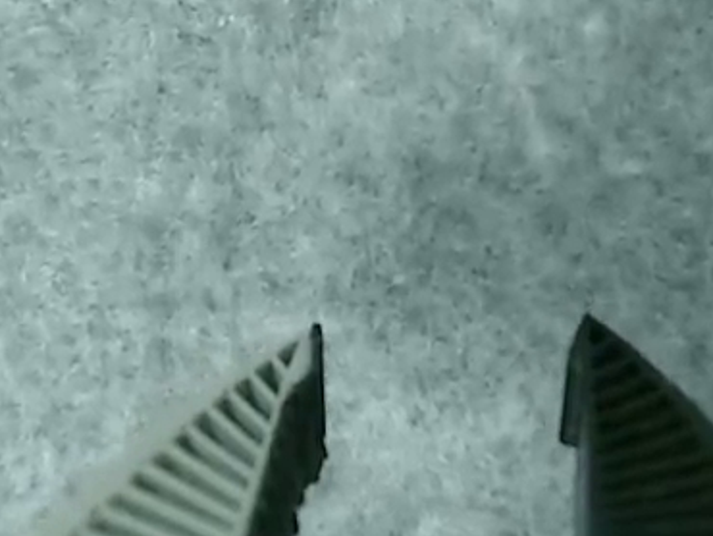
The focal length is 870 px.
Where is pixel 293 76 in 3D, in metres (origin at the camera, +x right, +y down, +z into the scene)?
(-0.010, -0.032, 0.143)

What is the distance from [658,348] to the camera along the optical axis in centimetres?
14.2

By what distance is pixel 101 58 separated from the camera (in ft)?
0.482

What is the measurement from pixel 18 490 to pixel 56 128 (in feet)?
0.205

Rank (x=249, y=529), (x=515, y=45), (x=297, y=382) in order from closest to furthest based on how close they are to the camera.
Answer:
(x=249, y=529) < (x=297, y=382) < (x=515, y=45)

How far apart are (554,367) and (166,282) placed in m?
0.067

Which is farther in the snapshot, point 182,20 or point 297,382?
point 182,20

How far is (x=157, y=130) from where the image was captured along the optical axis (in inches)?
5.80

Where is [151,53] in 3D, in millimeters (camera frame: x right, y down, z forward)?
(-34, -36, 146)

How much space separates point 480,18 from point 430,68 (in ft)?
0.037

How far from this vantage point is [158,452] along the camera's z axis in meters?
0.102

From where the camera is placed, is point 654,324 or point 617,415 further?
point 654,324

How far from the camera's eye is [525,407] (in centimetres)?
14.5

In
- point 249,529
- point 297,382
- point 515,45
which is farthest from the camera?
point 515,45

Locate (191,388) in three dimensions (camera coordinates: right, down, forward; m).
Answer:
(-0.028, 0.020, 0.152)

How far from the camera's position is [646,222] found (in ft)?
0.457

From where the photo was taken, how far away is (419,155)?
142mm

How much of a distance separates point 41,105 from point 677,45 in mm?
105

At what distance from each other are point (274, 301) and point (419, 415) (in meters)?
0.031

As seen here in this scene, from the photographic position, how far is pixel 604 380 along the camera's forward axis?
114 millimetres

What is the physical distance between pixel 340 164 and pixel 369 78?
1.5 centimetres

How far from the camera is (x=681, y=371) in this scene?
142mm

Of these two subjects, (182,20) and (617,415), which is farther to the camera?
(182,20)
